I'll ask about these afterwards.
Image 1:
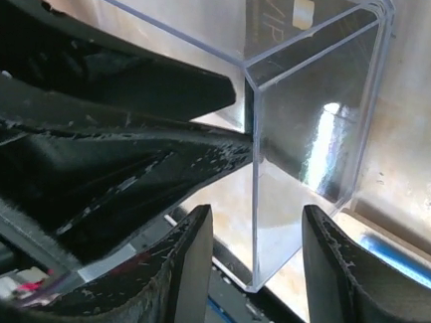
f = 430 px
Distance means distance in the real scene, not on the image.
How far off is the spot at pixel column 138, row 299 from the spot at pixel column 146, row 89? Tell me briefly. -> About 12 centimeters apart.
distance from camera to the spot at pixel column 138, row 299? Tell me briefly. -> About 7 centimeters from the camera.
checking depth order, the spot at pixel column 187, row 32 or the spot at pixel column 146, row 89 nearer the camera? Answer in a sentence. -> The spot at pixel column 146, row 89 is nearer the lens.
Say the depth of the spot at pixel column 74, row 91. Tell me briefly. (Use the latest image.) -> Approximately 18 centimeters.
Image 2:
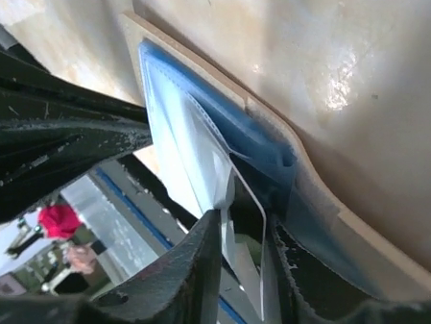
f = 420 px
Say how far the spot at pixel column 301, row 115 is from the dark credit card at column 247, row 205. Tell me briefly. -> approx 4 centimeters
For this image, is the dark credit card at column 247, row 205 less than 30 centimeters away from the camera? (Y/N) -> Y
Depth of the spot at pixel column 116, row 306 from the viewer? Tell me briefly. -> Close to 7 centimeters.
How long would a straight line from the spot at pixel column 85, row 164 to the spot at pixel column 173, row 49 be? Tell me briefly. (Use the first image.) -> Just about 10 centimeters.
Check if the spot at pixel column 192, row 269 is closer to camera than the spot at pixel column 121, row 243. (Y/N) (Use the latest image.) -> Y
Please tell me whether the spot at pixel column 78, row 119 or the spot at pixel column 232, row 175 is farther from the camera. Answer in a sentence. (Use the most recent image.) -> The spot at pixel column 78, row 119, it's more distant.
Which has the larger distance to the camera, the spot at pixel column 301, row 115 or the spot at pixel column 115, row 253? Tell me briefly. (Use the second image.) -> The spot at pixel column 115, row 253.
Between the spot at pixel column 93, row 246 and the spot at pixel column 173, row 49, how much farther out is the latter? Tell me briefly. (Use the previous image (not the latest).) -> 7 centimeters behind.
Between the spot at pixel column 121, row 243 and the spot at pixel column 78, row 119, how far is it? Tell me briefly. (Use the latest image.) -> About 46 centimeters, straight-line.
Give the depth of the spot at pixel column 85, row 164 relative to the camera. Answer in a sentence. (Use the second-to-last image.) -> That's 15 centimeters.
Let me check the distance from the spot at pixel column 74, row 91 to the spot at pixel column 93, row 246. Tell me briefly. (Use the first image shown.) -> About 6 centimeters.
